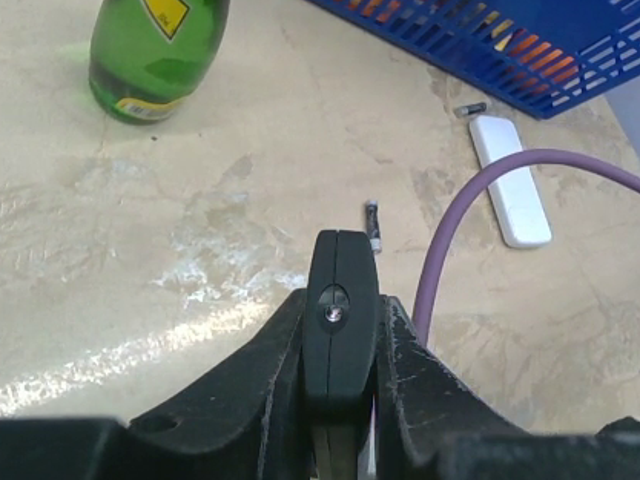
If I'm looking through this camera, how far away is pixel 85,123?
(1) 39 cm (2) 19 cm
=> 1
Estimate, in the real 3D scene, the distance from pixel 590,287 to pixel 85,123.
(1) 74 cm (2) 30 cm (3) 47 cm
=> 3
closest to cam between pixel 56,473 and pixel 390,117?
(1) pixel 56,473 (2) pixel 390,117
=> 1
